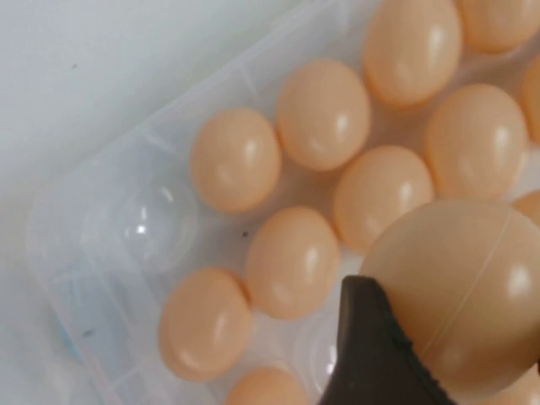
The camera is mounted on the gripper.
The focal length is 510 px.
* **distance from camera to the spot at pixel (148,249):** 0.288 metres
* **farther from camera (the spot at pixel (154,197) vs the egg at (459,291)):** the spot at pixel (154,197)
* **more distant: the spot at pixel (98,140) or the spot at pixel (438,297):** the spot at pixel (98,140)
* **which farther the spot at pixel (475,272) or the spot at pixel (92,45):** the spot at pixel (92,45)
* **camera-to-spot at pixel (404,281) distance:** 0.117 metres
